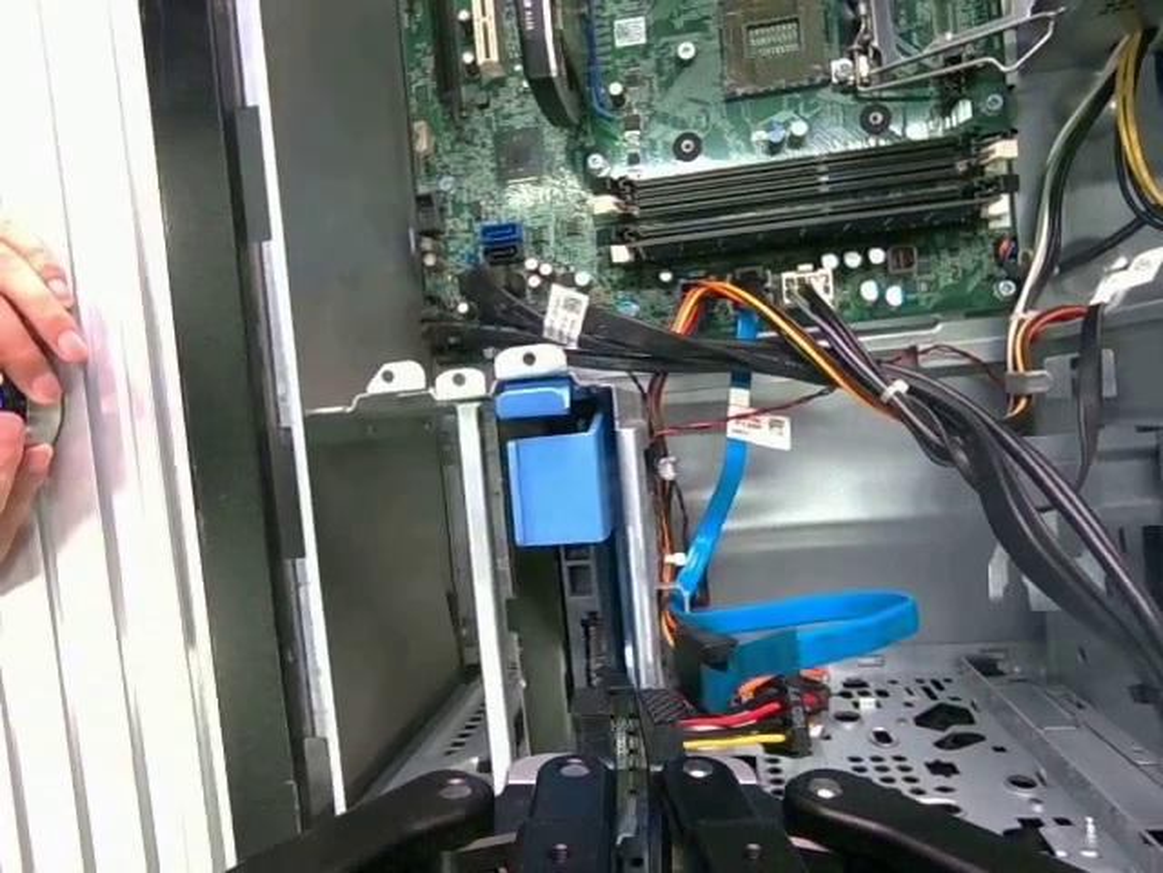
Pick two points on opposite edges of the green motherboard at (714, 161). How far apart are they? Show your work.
Physical size ≈ 24.0 cm
Endpoints: (415, 161), (1007, 161)
Size in the image = 1007 - 415 = 592 px
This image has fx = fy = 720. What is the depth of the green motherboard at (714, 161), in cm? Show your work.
Distance from the camera = focal length × physical size / size in the image = 720 × 24.0 / 592 = 29.2 cm
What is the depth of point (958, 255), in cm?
28.5
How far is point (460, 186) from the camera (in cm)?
31.7
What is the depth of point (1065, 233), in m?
0.285
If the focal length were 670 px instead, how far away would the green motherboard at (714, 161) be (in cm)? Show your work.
Distance from the camera = focal length × physical size / size in the image = 670 × 24.0 / 592 = 27.2 cm
